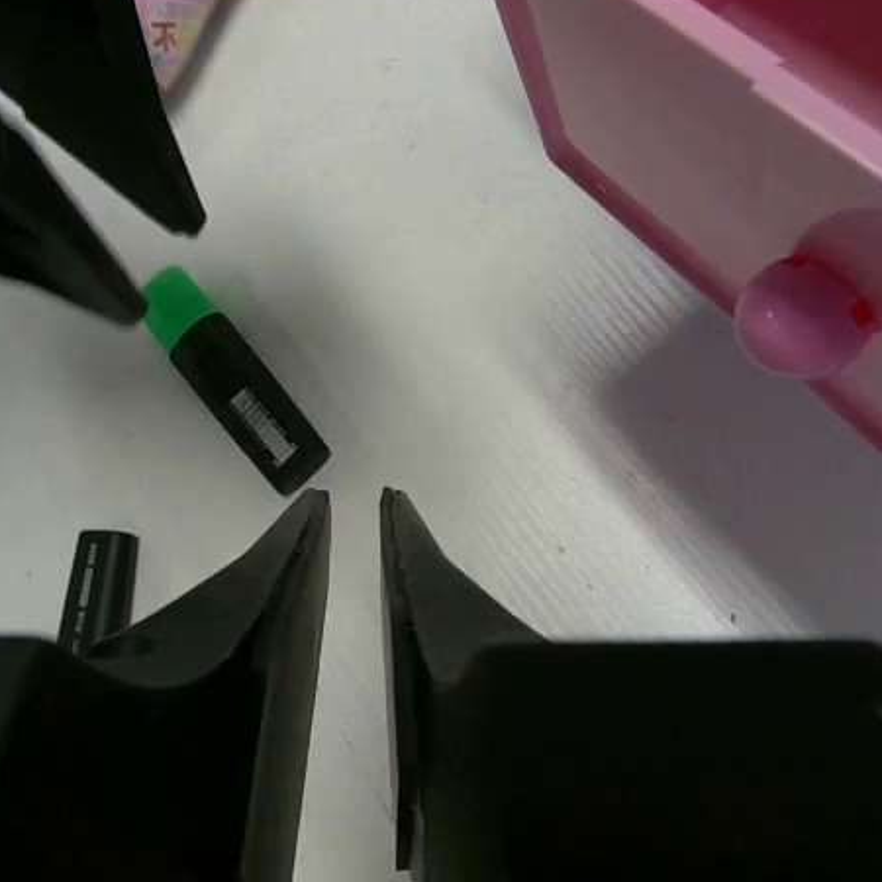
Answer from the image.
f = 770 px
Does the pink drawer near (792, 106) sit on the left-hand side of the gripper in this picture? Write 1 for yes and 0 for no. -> 0
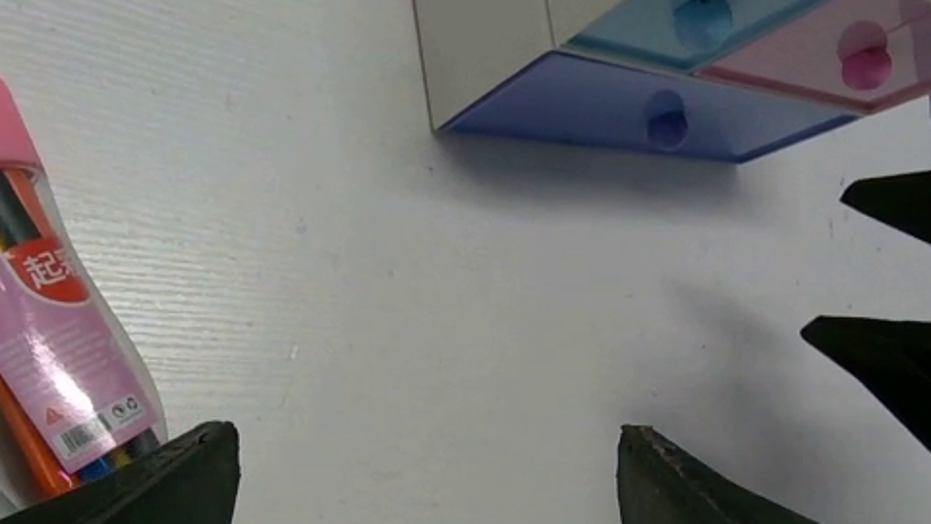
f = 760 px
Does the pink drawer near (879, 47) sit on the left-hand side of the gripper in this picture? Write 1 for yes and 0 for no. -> 0
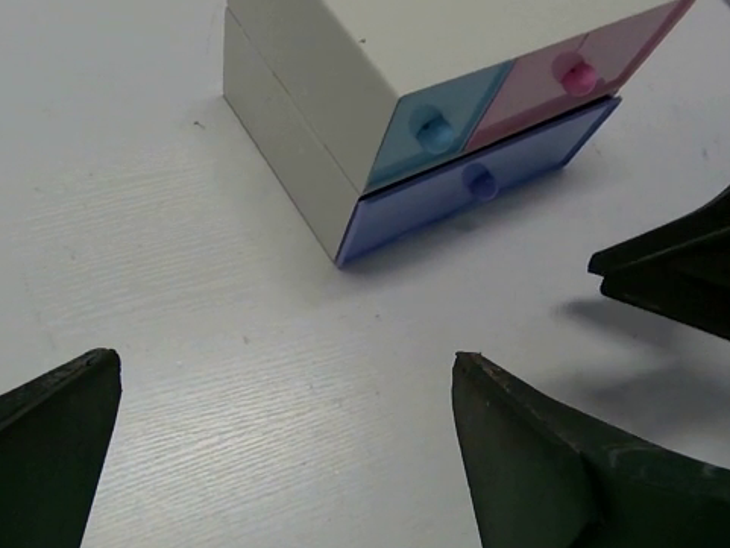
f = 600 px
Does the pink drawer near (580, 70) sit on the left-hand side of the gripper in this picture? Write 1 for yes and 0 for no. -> 0
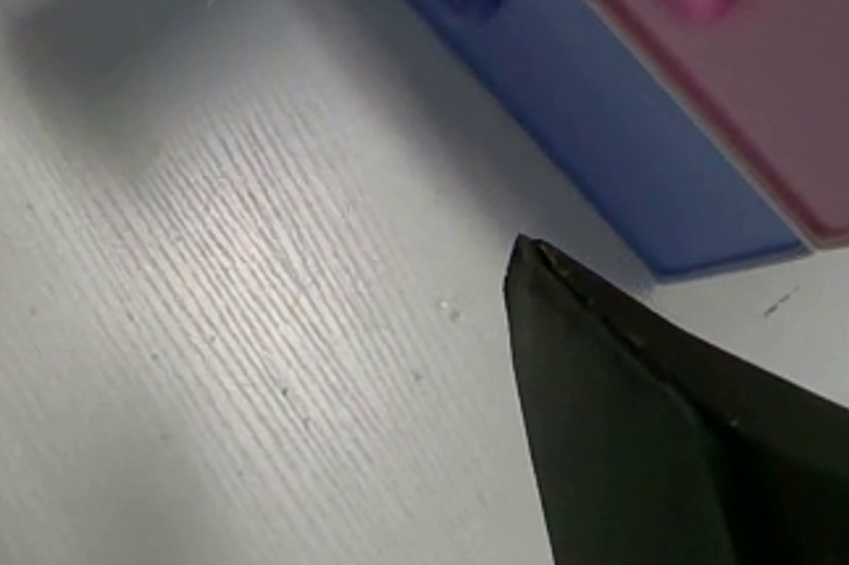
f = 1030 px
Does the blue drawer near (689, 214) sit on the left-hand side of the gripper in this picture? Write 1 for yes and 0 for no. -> 0
